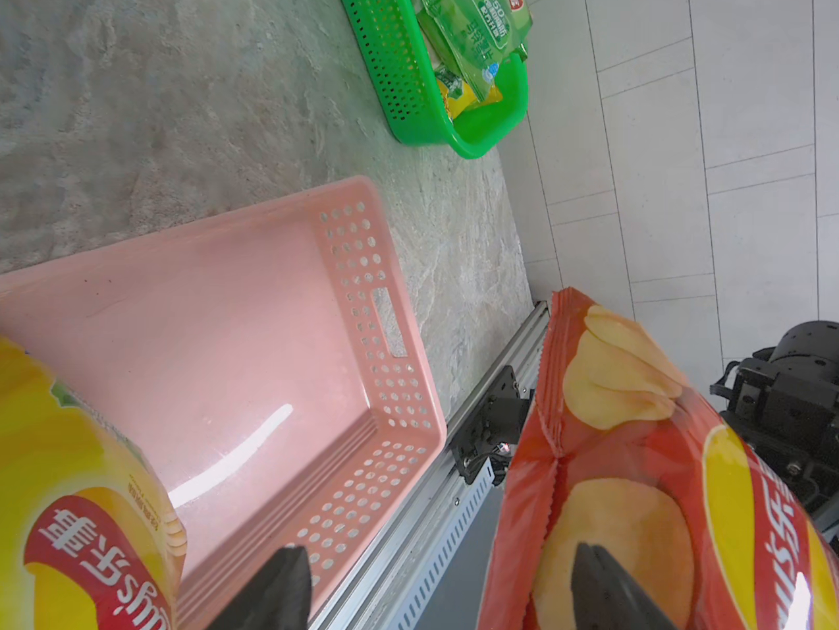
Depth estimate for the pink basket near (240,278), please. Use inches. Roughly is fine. 14
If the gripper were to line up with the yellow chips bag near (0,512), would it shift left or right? left
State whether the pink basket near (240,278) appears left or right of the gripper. left
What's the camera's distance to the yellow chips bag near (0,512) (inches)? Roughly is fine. 6
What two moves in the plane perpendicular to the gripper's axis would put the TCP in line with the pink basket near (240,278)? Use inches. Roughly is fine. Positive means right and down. -6, 2
